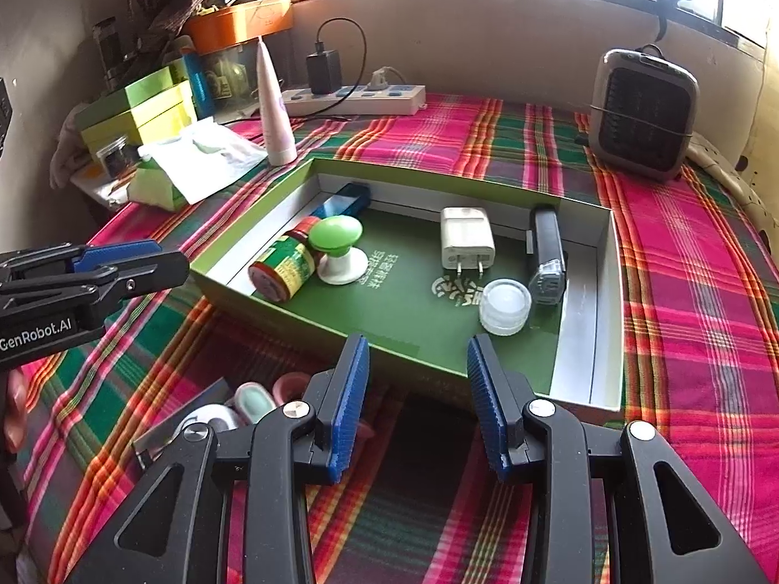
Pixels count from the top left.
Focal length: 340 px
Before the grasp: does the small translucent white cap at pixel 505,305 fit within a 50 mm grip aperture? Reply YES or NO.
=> YES
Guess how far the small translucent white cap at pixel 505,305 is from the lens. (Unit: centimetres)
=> 17.5 cm
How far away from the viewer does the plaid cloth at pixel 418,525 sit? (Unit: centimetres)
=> 11.2 cm
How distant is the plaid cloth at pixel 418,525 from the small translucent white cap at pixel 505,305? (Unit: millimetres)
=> 118 mm
